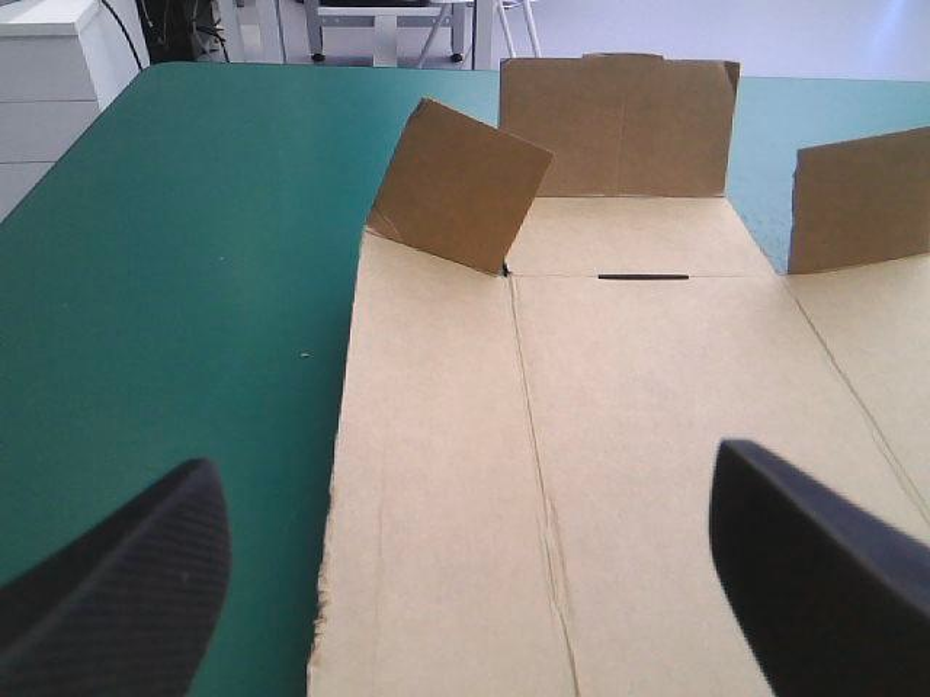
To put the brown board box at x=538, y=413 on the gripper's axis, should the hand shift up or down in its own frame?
Down
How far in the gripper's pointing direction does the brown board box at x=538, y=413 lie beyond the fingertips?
0.227 m
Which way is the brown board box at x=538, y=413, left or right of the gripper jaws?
Right
